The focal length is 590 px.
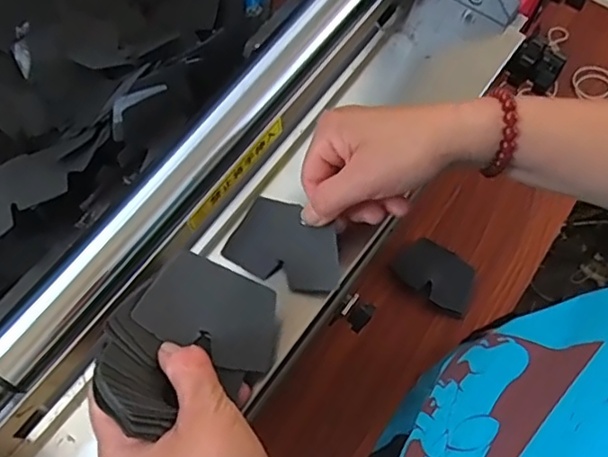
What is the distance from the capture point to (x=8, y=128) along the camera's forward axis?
524 millimetres

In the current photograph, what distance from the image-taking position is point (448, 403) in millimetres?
317

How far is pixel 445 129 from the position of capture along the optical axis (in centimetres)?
34.4

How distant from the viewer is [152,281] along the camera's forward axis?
34.3 centimetres

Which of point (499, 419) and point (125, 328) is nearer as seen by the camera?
point (499, 419)

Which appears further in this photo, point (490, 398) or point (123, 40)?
point (123, 40)

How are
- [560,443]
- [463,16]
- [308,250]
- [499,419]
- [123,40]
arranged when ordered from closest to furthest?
[560,443] → [499,419] → [308,250] → [463,16] → [123,40]

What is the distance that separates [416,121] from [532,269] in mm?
318

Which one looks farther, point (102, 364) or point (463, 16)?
point (463, 16)

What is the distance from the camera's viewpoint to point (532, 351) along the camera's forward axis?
29.6cm

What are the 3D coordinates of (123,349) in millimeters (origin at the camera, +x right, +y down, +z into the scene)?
(-97, 65, 320)

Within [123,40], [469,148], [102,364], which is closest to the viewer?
[102,364]

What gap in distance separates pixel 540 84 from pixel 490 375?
0.30 m

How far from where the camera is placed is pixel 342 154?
366 mm

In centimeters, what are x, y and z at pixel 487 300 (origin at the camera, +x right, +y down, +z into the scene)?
(18.6, 7.3, 60.3)

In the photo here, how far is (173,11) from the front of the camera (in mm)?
590

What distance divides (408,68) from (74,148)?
27.9cm

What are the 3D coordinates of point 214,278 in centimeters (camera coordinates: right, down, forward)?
(-5.3, 3.0, 35.2)

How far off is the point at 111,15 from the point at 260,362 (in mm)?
378

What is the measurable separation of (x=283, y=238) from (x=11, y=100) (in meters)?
0.30

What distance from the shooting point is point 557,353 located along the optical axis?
276 millimetres

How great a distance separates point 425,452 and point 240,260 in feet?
0.59

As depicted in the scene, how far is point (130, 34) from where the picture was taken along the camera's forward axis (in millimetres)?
566
